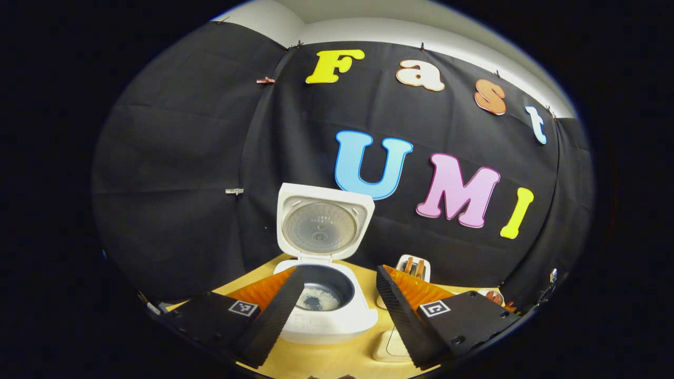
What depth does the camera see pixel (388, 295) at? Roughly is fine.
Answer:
Maybe 10 cm.
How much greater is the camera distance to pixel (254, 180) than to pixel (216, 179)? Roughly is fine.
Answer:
The gap is 14 cm.
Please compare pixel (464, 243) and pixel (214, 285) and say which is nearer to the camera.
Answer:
The nearer one is pixel (464, 243).
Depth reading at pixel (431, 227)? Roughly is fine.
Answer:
The camera is 62 cm from pixel (431, 227).
